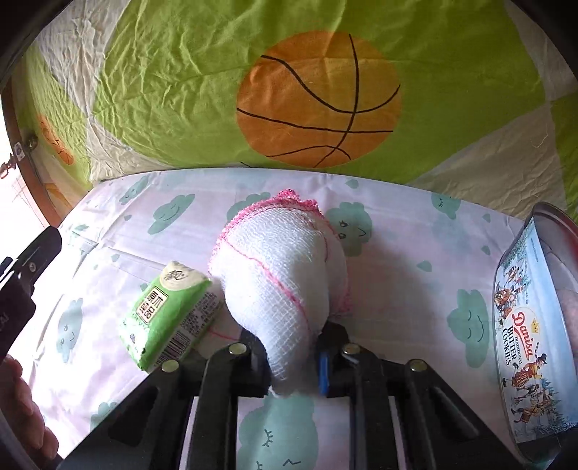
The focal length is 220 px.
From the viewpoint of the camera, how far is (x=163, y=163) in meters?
0.255

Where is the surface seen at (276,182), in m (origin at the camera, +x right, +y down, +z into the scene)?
(-0.016, -0.073, 0.235)

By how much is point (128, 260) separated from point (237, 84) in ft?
0.628

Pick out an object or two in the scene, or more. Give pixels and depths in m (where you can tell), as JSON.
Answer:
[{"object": "open Danisa cookie tin", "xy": [523, 344]}, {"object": "cloud-print table", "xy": [397, 253], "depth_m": 0.165}, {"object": "green tissue pack", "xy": [170, 315], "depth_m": 0.101}, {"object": "basketball-print sheet", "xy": [181, 72], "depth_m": 0.138}]

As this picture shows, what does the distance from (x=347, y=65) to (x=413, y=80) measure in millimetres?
55

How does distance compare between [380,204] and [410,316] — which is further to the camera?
[380,204]

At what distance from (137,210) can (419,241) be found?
31.5cm

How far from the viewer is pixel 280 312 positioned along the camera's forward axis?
8.3 centimetres

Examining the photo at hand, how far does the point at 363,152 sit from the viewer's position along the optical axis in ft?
0.661

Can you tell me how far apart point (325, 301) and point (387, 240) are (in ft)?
0.356

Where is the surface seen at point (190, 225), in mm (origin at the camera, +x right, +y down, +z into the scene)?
(-99, -24, 202)

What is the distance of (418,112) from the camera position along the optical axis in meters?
0.144

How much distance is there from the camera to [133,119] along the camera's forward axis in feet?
0.599

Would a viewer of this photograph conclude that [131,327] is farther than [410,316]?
No

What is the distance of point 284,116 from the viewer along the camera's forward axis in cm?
17.4

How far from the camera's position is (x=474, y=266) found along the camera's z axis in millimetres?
149

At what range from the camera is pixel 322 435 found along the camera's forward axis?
0.086 meters

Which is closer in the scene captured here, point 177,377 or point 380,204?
point 177,377
